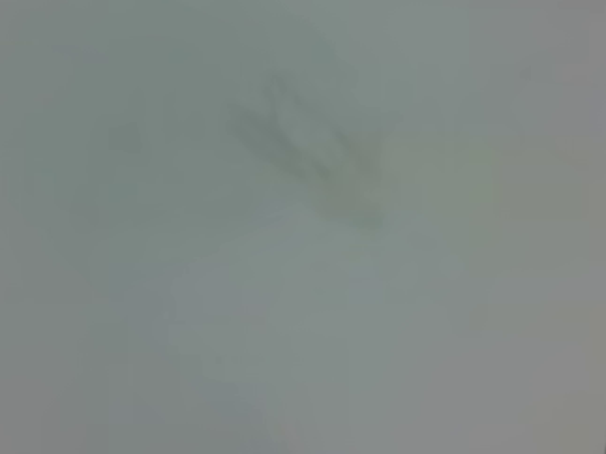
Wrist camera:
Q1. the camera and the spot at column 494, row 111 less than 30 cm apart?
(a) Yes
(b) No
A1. (b)

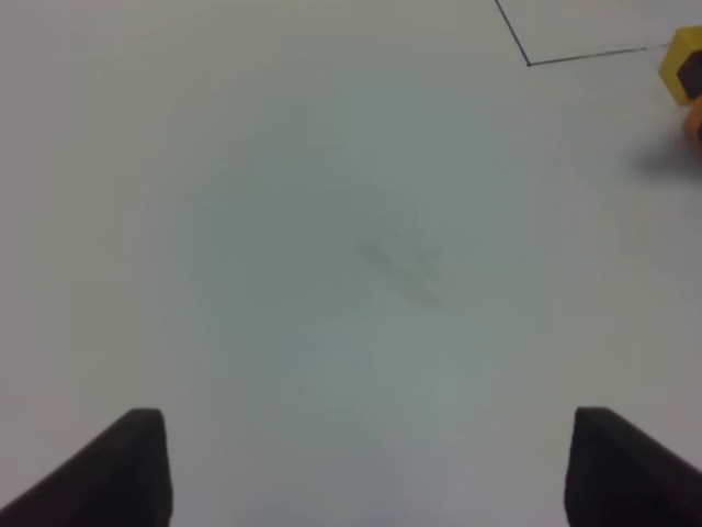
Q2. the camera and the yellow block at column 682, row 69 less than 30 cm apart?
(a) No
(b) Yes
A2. (a)

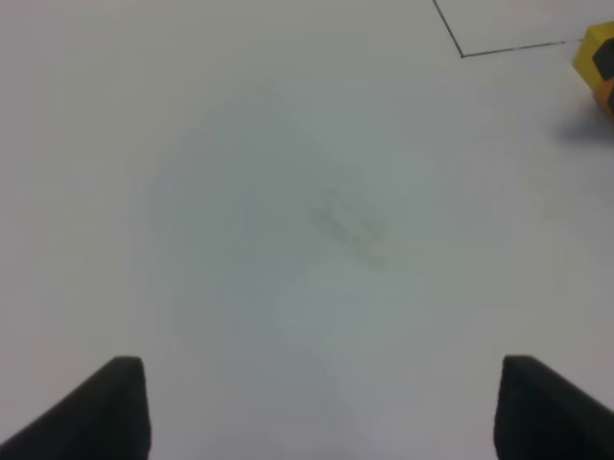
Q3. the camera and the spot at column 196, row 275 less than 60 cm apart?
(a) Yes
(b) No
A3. (a)

